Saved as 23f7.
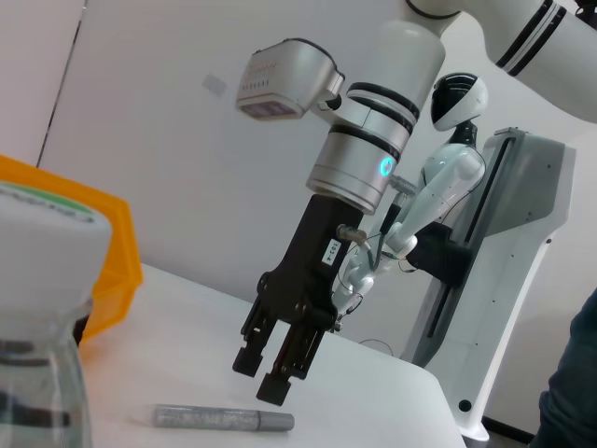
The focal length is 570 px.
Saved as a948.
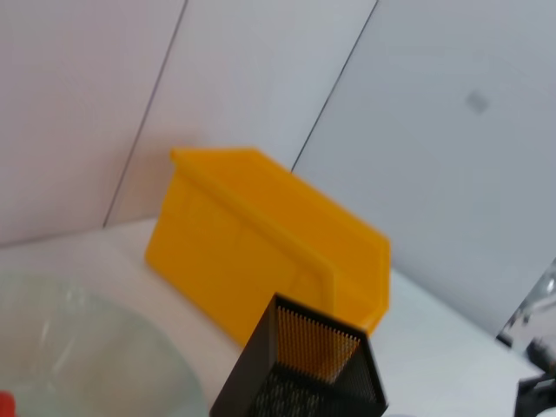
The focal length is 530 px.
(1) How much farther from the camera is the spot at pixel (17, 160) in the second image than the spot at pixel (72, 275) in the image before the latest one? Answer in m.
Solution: 0.3
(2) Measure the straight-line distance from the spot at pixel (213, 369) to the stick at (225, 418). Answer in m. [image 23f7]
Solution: 0.1
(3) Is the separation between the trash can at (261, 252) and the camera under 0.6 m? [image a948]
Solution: Yep
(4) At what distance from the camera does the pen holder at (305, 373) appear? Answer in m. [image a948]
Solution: 0.3
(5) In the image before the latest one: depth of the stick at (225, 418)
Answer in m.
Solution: 0.4
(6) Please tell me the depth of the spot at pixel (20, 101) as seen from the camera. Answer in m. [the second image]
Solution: 0.4
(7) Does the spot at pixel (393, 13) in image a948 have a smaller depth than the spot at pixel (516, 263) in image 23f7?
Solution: Yep
